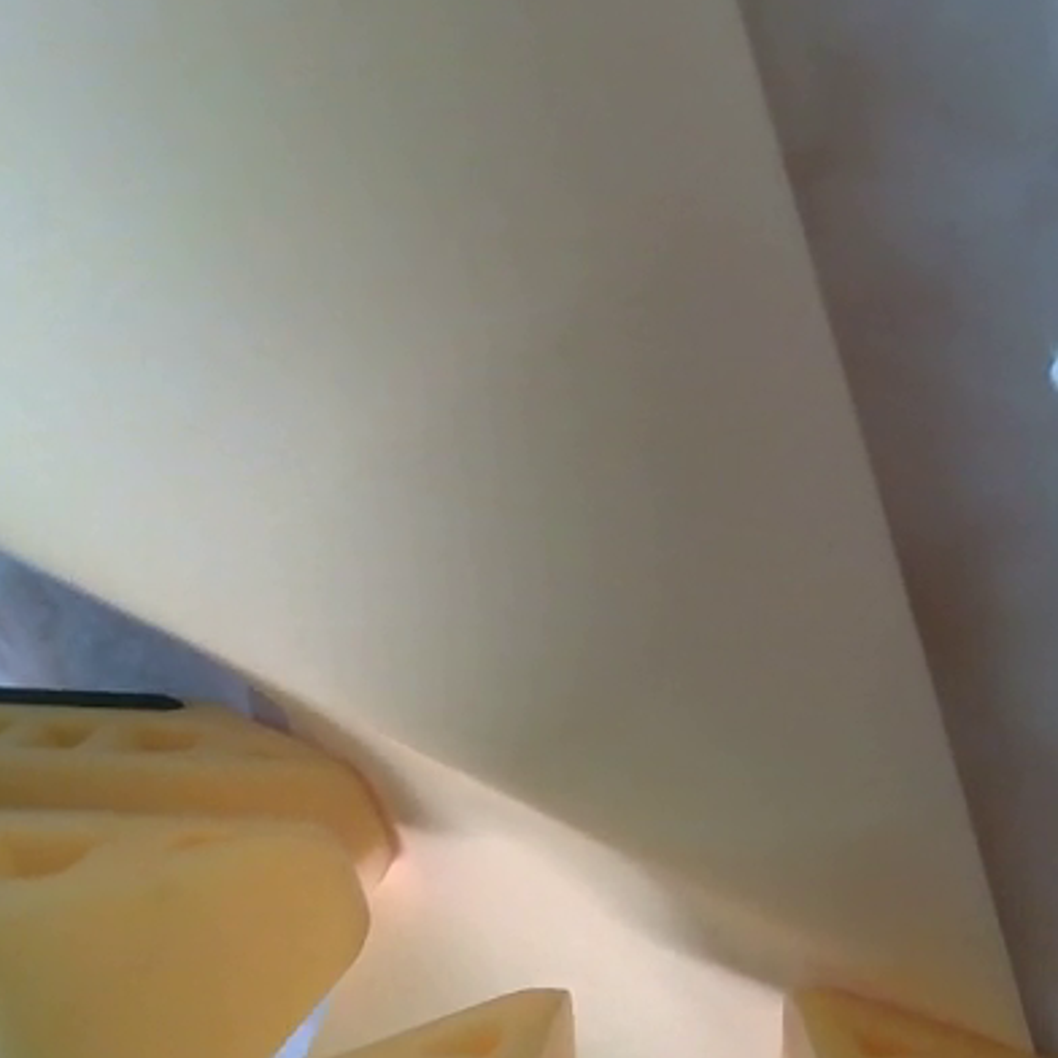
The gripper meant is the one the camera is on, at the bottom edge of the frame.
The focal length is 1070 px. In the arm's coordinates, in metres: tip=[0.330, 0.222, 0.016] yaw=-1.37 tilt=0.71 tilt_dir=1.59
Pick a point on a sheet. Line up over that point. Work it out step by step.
Sheet: at (435, 465)
Going straight down, the gripper lands at: (719, 1008)
Error right in the image: about -0.031 m
Error up in the image: about 0.047 m
Image right, in the arm's axes = (cos(yaw), sin(yaw)) = (cos(-1.37), sin(-1.37)) = (0.199, -0.980)
Image up, in the arm's axes = (-sin(yaw), cos(yaw)) = (0.980, 0.199)
Move = error right * image right + error up * image up = -0.031 * (0.199, -0.980) + 0.047 * (0.980, 0.199) = (0.040, 0.040) m
New position = tip + move = (0.330, 0.222) + (0.040, 0.040) = (0.370, 0.262) m
Distance to move = sqrt(0.040^2 + 0.040^2) = 0.057 m
Lined up before the move (within 0.02 m)? 0.057 >= 0.02, so no
